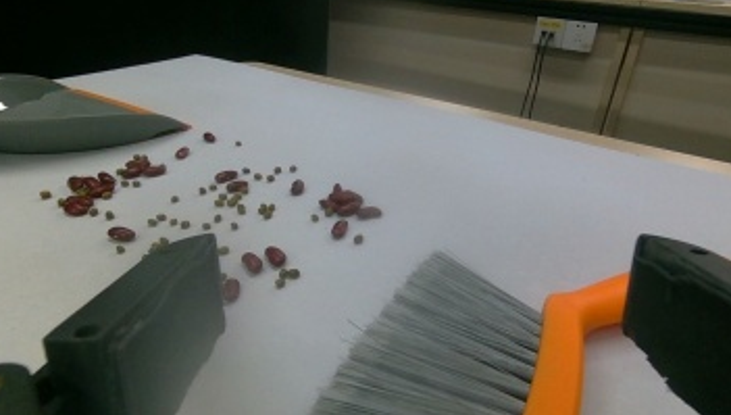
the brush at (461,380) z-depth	167 millimeters
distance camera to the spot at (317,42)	1448 millimeters
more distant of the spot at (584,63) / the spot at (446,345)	The spot at (584,63)
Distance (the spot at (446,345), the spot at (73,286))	173 millimeters
